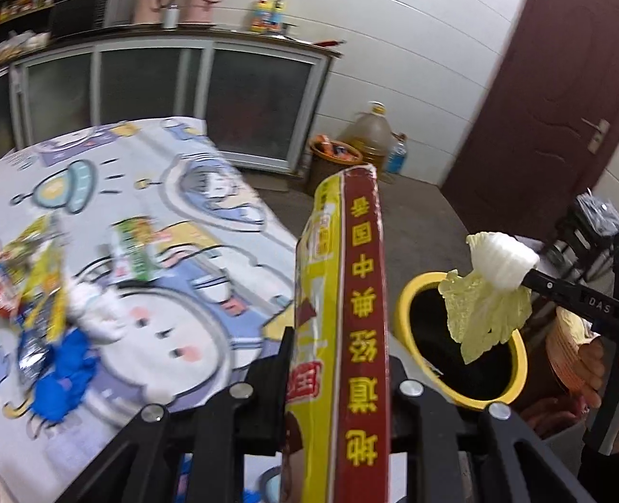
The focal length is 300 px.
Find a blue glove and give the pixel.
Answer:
(61, 377)

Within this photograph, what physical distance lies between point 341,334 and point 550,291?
24.5cm

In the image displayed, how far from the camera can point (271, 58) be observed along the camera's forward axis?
1.047m

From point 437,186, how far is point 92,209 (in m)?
2.329

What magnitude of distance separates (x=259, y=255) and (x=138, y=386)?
8.31 inches

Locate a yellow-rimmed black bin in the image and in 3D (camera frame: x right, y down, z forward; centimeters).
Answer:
(404, 319), at (14.0, 10.1, 41.2)

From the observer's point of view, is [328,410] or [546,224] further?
[546,224]

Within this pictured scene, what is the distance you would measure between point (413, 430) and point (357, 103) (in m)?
1.964

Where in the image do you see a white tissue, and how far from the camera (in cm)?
(94, 315), 21.1 cm

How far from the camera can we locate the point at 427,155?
6.542 ft

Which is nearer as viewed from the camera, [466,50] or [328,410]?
[328,410]

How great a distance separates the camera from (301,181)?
1583 millimetres

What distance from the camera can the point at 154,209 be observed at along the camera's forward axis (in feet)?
1.230

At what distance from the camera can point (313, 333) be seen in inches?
2.97

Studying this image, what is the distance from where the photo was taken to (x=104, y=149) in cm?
45.6

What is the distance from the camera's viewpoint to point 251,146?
1340mm

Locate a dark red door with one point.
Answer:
[563,79]

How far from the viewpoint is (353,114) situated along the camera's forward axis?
1772 mm

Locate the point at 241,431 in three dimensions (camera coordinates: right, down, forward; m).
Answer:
(-0.018, 0.047, 0.065)

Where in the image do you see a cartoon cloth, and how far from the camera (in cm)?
[171, 204], 39.2 cm

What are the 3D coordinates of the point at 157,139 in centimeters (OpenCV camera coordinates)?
(-31.5, -23.1, 51.9)
